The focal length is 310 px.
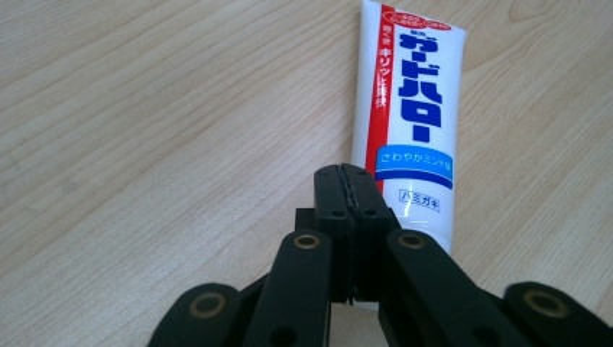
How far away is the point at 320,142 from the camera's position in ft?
0.49

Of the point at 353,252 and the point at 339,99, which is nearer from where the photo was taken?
the point at 353,252

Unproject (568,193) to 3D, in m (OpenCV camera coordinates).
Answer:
(0.129, 0.009, 0.153)

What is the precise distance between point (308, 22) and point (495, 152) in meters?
0.12

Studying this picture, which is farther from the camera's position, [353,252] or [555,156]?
[555,156]

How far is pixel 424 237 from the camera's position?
73 mm

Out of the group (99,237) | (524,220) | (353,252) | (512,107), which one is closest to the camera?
(353,252)

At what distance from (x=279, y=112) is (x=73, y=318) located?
0.387 ft

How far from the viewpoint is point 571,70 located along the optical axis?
0.18 meters

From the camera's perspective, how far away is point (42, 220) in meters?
0.13

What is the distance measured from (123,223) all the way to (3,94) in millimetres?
85

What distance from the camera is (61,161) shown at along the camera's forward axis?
13.5cm

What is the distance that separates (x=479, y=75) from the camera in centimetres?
17.2

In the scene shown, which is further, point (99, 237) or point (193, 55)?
point (193, 55)

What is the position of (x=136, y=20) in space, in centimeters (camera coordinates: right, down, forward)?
(-8.8, -7.9, 16.2)

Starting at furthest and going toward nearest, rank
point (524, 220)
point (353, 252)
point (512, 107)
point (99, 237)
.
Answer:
1. point (512, 107)
2. point (524, 220)
3. point (99, 237)
4. point (353, 252)

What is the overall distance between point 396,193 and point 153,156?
0.10m

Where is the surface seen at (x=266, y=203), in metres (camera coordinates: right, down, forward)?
(-0.017, 0.013, 0.137)

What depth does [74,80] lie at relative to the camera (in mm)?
147

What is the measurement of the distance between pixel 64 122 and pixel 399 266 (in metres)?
0.15

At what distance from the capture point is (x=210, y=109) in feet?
0.49

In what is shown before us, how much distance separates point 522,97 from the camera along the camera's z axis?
6.68 inches
